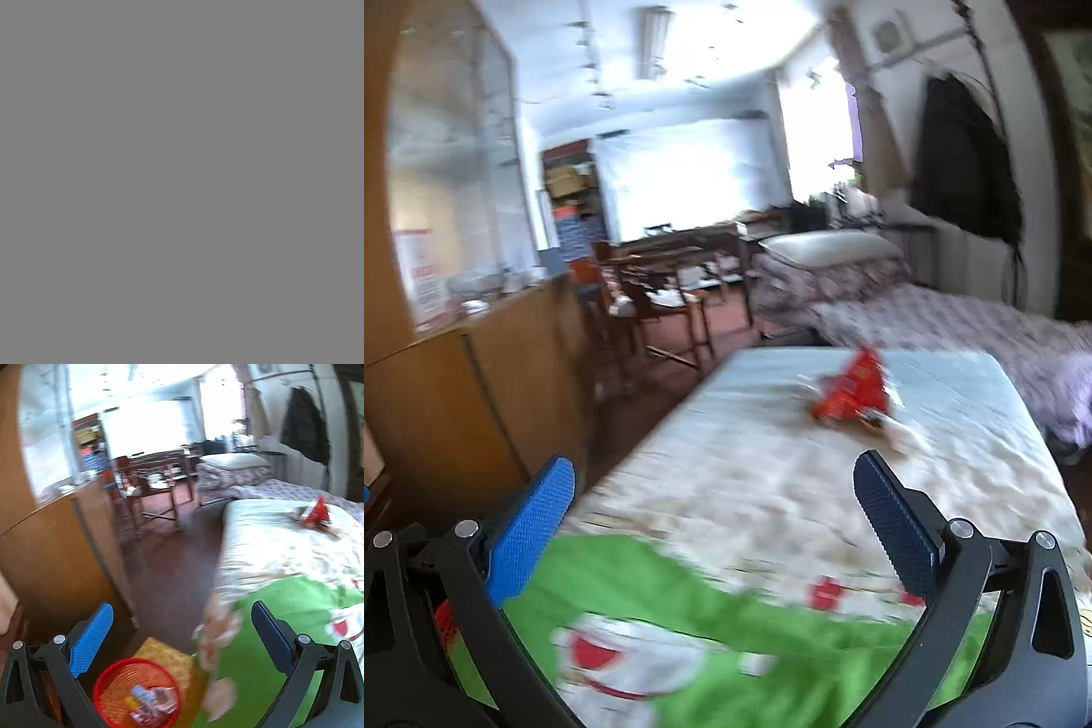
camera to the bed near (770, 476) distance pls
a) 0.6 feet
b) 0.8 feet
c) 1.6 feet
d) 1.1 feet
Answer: d
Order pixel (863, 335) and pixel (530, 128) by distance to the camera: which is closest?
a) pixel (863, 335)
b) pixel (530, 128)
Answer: a
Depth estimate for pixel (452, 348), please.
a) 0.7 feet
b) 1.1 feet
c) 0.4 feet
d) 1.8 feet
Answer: d
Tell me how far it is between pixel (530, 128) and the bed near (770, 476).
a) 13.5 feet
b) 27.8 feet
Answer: a
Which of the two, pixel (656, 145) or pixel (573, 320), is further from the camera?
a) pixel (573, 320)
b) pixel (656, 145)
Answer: b
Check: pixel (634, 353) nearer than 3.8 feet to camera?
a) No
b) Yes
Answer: a
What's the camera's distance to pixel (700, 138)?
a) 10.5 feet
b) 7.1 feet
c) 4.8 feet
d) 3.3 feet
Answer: a
